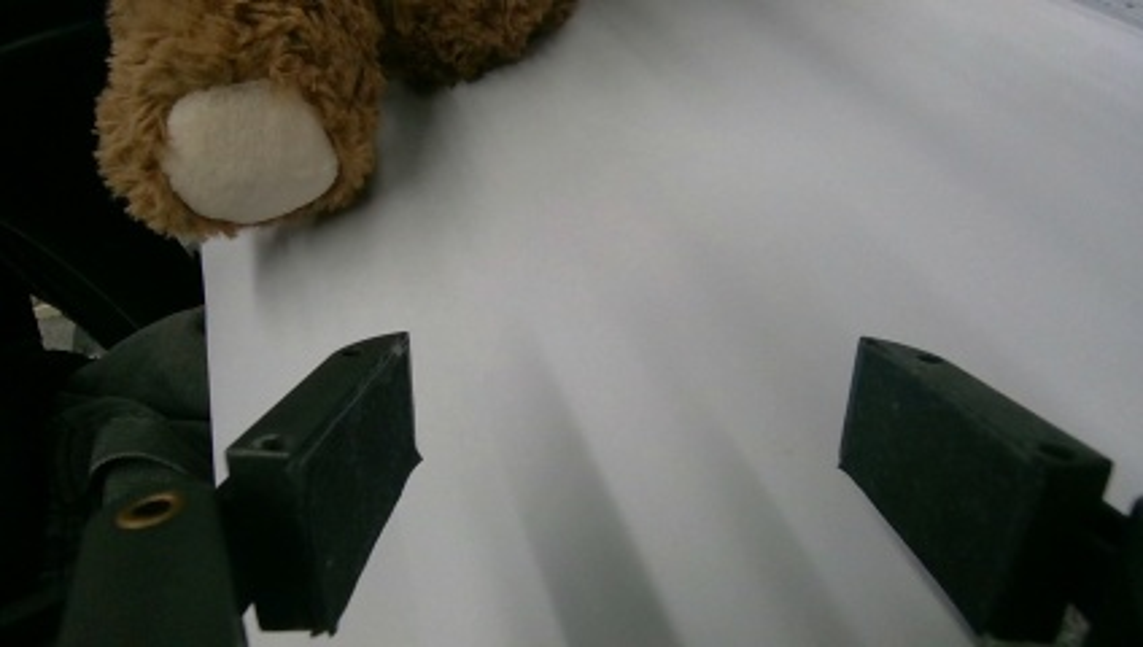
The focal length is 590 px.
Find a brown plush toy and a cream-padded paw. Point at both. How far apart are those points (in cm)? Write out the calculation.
Brown plush toy: at (241, 106), depth ≈ 16.6 cm
Cream-padded paw: at (249, 163), depth ≈ 17.2 cm
Gap in the image plane ≈ 1.5 cm
Depth gap = 17.2 − 16.6 = 0.6 cm
Distance = √(gap in the image plane² + depth gap²) = √(1.5² + 0.6²) = 1.6 cm
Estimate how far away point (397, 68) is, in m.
0.24
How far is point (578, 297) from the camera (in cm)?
16.7
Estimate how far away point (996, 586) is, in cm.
6.6
